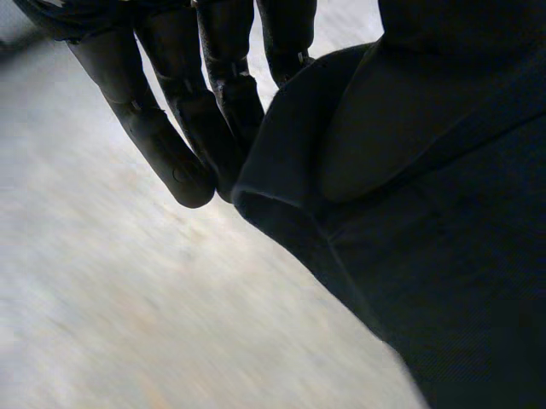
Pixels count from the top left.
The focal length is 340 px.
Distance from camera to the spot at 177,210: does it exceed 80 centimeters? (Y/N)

N.

